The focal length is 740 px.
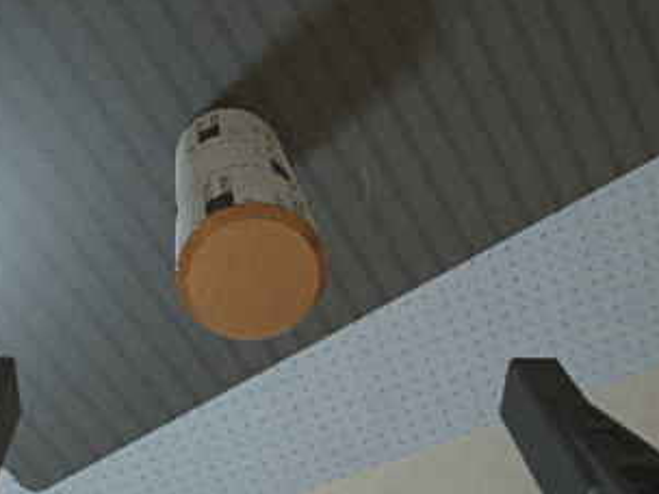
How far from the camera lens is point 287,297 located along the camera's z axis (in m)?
0.258

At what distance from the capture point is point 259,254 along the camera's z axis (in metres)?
0.249

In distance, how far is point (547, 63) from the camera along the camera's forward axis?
384 mm

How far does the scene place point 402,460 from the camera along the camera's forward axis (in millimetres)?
1566

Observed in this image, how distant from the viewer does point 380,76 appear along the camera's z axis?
1.211ft

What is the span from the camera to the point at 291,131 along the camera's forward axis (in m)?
0.372

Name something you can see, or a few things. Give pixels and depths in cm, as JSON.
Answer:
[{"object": "can", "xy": [243, 230], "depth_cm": 24.4}]
